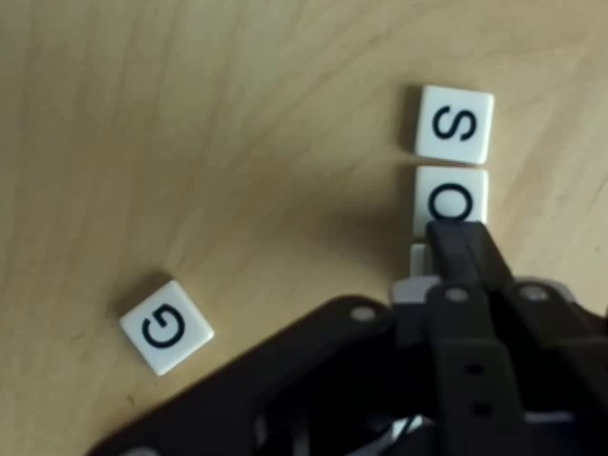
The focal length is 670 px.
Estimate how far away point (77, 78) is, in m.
0.181
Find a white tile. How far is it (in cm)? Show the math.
Position in the image: (166, 327)
Edge pixels: (138, 349), (195, 306)
Apparent size = √((195 − 138)² + (349 − 306)²) = 71 px
Actual size ≈ 1.9 cm
Depth = focal length × actual size ÷ apparent size = 670 × 1.9 ÷ 71 = 17.9 cm
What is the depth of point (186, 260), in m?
0.180
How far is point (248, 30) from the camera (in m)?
0.179
